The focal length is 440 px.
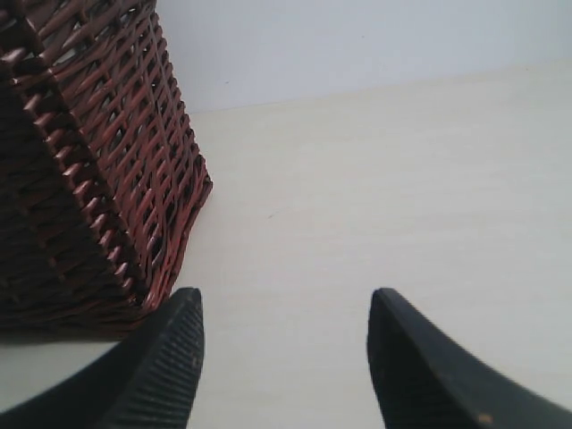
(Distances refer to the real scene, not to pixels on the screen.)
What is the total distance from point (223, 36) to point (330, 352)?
1.631ft

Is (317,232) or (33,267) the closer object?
(33,267)

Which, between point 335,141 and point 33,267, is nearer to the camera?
point 33,267

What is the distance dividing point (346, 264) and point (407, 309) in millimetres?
283

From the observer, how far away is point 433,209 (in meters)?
0.425

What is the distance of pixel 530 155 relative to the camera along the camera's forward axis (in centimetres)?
47.4

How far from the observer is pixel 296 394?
0.955 feet

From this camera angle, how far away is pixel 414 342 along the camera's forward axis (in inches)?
3.44

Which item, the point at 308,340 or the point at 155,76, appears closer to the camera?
the point at 308,340

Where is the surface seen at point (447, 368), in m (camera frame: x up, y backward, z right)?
(-0.030, -0.078, 0.029)

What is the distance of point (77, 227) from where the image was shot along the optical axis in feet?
0.991

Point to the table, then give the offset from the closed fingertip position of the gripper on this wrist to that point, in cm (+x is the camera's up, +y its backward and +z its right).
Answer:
(375,178), offset (5.5, -36.3, 9.8)

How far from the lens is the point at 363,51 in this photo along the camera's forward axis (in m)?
0.655

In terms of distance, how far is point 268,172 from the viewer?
53.0 cm

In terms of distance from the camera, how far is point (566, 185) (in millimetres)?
426

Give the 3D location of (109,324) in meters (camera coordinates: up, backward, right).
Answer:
(-0.102, -0.355, -0.140)

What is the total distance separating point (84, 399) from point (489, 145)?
51.7cm

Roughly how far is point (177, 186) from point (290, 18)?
13.13 inches
